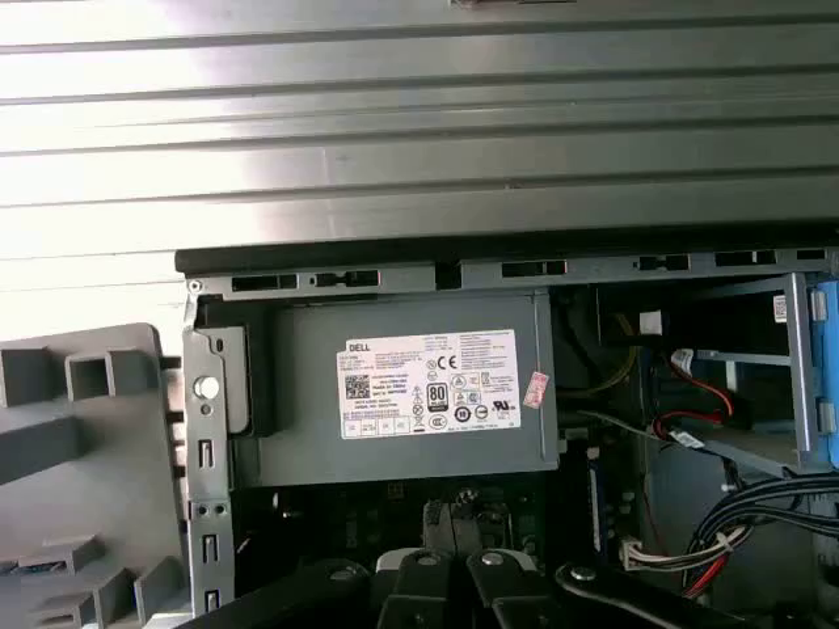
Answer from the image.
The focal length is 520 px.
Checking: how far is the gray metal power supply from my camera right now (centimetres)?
about 22.4 cm
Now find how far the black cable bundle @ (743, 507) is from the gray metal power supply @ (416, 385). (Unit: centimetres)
about 23.0 cm
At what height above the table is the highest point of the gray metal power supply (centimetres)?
about 15.3 cm
